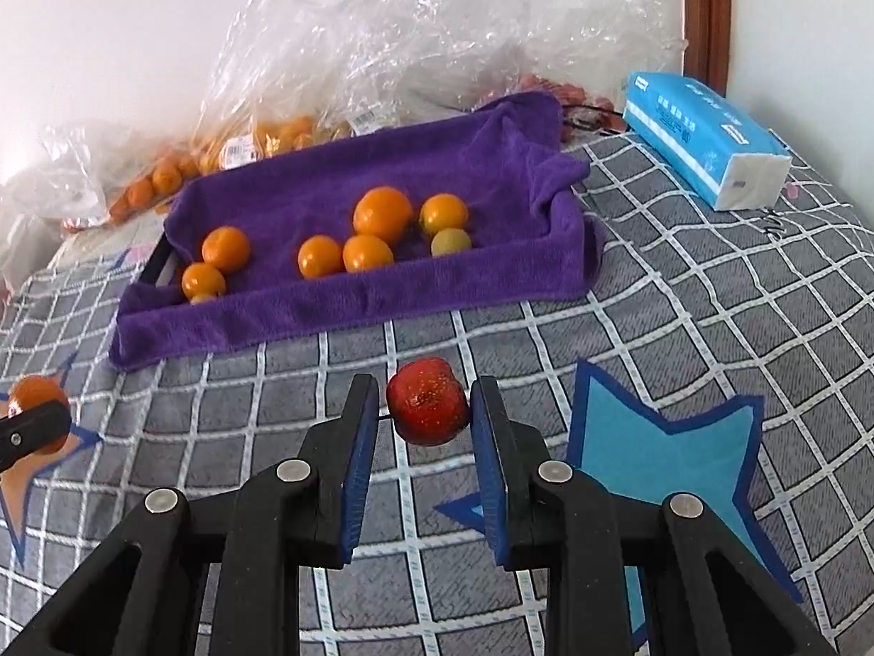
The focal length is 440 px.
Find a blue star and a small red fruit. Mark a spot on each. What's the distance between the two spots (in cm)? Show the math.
Blue star: pixel (665, 455), depth ~ 17.2 cm
Small red fruit: pixel (427, 410), depth ~ 10.7 cm
Difference in the image plane ~ 12.4 cm
Depth difference = 17.2 - 10.7 = 6.5 cm
Total distance = sqrt(difference in the image plane**2 + depth difference**2) = sqrt(12.4**2 + 6.5**2) = 14.0 cm
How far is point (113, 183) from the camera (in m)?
0.408
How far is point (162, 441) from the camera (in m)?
0.222
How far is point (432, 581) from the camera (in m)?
0.150
